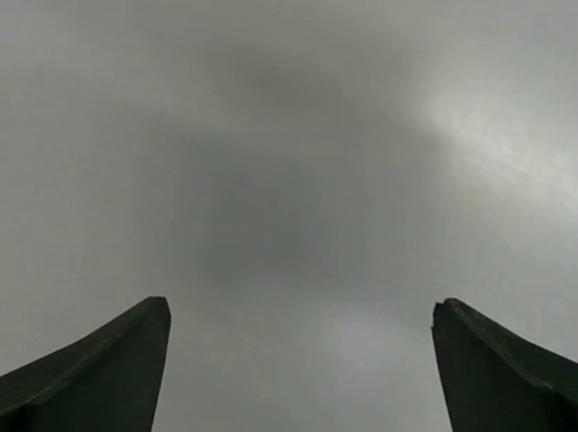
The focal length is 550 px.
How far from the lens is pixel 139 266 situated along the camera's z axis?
0.280m

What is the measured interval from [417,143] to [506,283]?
78 millimetres

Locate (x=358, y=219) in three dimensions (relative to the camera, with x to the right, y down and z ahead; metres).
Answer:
(0.033, 0.002, 0.255)

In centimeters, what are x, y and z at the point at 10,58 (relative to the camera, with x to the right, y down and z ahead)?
(-13.4, -7.6, 26.8)

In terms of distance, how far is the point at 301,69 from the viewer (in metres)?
0.245

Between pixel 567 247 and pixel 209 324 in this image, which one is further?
pixel 209 324

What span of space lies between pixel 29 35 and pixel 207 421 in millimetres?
214

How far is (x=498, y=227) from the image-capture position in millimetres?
245

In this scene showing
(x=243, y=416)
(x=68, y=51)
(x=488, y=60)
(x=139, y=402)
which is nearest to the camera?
(x=139, y=402)

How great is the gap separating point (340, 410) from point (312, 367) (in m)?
0.028

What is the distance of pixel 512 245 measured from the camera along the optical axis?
9.68 inches

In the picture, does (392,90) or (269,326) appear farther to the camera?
(269,326)

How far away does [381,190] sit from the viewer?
0.822 ft

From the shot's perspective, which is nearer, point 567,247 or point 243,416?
point 567,247

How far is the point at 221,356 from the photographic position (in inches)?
11.16

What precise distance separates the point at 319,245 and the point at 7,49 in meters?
0.177

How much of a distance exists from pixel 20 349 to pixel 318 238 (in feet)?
0.589

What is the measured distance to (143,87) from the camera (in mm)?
259

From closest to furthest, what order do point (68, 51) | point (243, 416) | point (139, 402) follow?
point (139, 402)
point (68, 51)
point (243, 416)

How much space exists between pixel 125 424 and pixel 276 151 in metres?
0.164

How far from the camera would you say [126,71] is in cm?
25.9

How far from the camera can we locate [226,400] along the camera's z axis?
28.9cm

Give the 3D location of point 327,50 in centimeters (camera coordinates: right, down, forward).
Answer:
(1.7, -7.3, 24.1)
